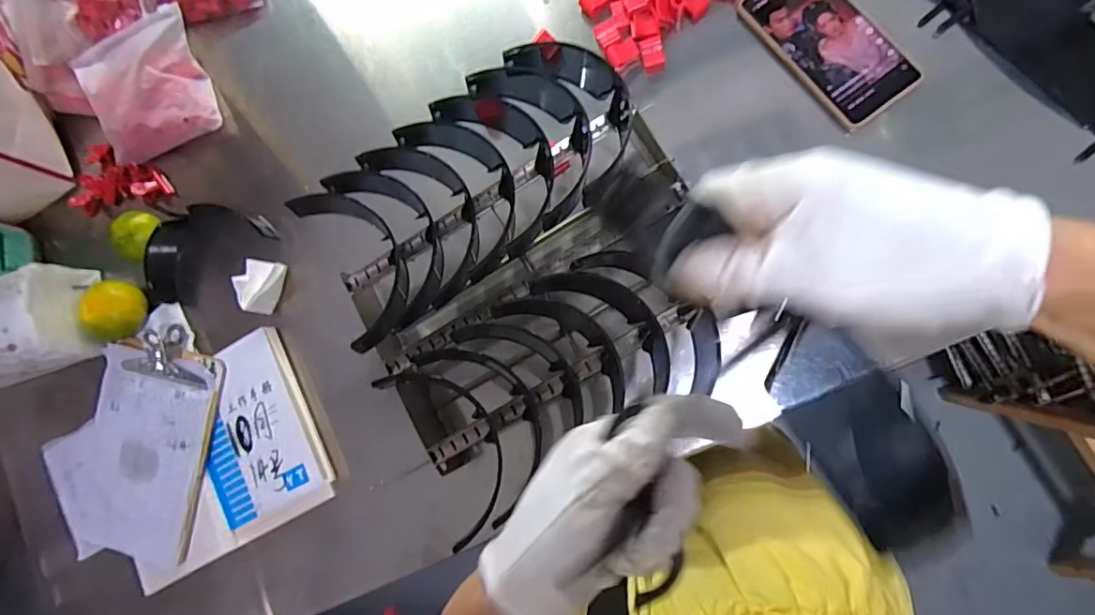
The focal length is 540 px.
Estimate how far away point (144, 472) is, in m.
0.558
